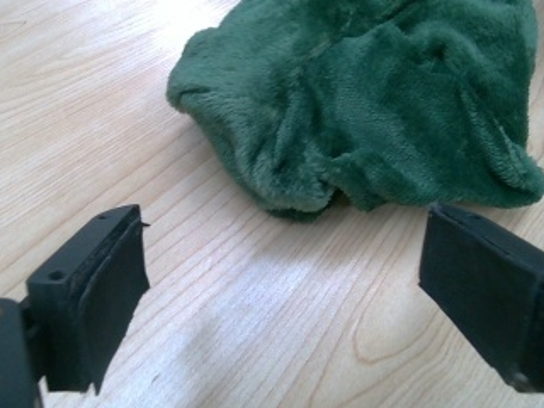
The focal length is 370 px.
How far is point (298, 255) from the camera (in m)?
0.16
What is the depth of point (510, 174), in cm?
14.3
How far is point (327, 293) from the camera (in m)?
0.15
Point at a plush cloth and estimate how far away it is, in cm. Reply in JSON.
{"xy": [352, 97], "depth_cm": 14.3}
